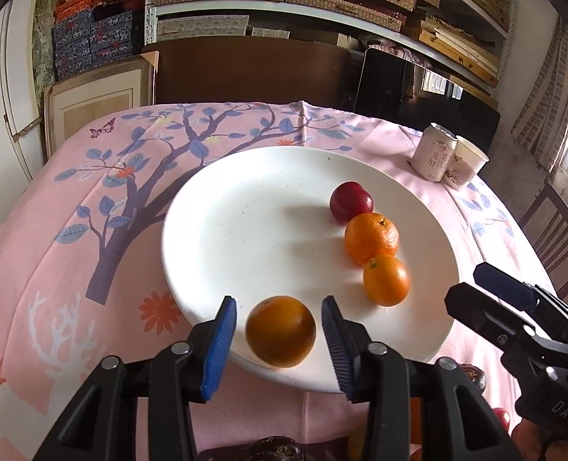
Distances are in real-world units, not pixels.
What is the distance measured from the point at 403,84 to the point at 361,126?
70.1 cm

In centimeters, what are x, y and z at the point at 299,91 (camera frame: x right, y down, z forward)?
(7.1, -60.2, 92.5)

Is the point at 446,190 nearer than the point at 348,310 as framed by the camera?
No

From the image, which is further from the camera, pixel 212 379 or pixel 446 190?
pixel 446 190

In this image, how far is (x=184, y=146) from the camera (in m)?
0.304

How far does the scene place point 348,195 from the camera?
212 millimetres

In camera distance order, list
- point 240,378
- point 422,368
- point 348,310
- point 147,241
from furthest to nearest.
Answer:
point 147,241, point 348,310, point 240,378, point 422,368

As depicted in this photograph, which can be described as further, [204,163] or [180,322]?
[204,163]

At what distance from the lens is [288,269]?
0.190m

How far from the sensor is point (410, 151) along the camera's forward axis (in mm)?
418

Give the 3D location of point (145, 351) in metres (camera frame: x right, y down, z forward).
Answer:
(-0.093, 0.080, 0.128)

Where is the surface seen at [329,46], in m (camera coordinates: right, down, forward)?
(0.196, -0.781, 0.796)

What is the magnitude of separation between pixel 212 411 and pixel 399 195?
270 millimetres

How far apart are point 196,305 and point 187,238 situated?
0.210ft

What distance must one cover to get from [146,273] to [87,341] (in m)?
0.076

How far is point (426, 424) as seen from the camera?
0.047 meters

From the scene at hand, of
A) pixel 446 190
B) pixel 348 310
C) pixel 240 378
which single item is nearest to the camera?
pixel 240 378

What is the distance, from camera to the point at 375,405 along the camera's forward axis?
0.164 ft

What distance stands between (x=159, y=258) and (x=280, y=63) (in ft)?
3.210

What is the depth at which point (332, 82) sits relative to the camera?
903 millimetres

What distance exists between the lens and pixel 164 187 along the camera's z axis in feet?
0.791

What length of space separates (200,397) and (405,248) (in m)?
0.224

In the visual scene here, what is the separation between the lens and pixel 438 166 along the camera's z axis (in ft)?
1.092
